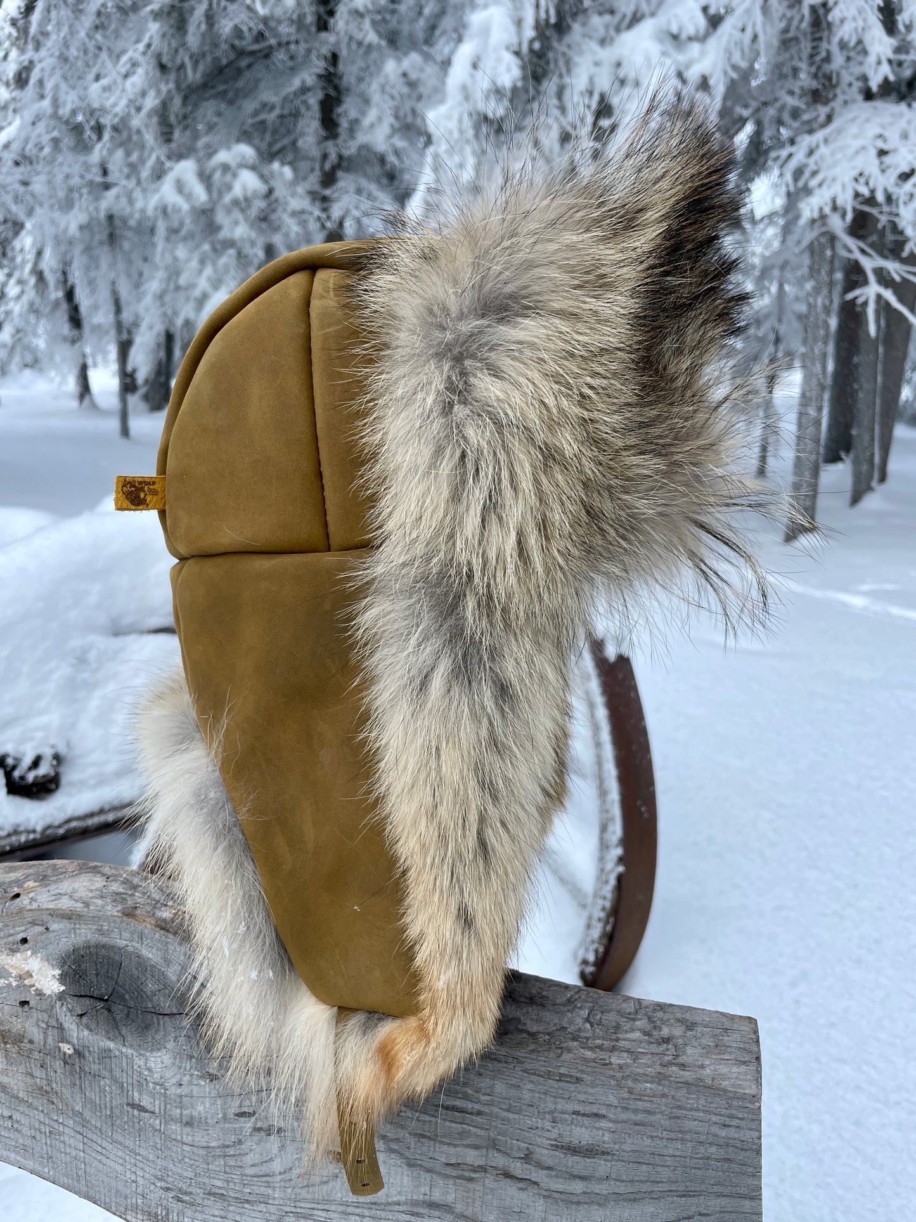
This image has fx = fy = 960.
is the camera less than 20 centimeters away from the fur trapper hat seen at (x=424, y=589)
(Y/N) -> N
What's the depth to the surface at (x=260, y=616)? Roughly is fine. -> 38 centimeters
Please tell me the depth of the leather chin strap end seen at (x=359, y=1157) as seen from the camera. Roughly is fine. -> 40 centimeters
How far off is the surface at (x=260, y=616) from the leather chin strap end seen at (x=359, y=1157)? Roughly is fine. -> 23 centimeters
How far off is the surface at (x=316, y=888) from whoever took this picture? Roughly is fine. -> 39 centimeters
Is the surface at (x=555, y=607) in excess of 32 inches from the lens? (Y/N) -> N
